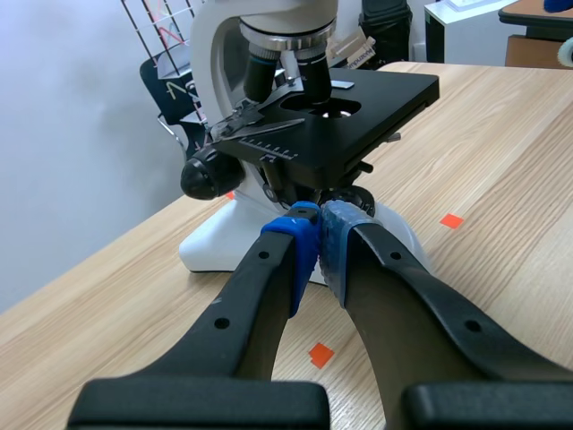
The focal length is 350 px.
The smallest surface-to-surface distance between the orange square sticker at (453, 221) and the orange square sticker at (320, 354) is 19.5 cm.
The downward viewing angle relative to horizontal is 38°.
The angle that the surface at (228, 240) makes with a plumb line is 61°.
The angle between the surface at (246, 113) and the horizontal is 7°.
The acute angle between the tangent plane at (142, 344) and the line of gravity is 90°.
